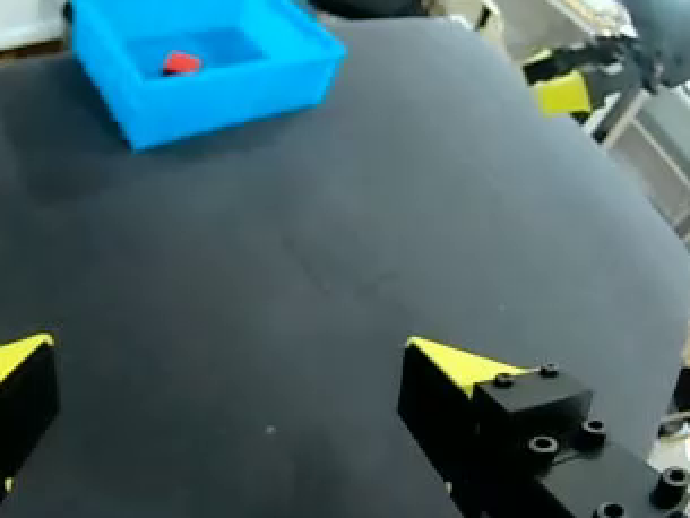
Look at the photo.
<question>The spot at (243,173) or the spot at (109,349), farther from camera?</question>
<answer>spot at (243,173)</answer>
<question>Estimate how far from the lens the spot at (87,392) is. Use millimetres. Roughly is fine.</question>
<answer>243</answer>
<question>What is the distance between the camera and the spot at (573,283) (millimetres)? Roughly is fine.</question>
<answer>505</answer>
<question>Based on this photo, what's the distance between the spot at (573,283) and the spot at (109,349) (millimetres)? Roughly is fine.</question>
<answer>470</answer>
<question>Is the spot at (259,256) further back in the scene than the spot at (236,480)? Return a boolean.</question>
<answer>true</answer>
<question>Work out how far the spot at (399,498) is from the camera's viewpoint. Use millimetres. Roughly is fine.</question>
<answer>292</answer>
